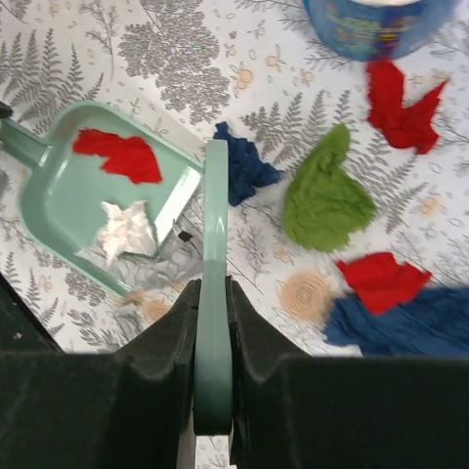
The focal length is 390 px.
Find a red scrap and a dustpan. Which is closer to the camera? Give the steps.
Red scrap: pixel (386, 283), depth ≈ 30.2 cm
Dustpan: pixel (64, 190), depth ≈ 35.9 cm
Comparison: 30.2 < 35.9
Closer: red scrap
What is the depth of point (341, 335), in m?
0.310
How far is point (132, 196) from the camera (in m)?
0.339
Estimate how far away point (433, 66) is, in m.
0.289
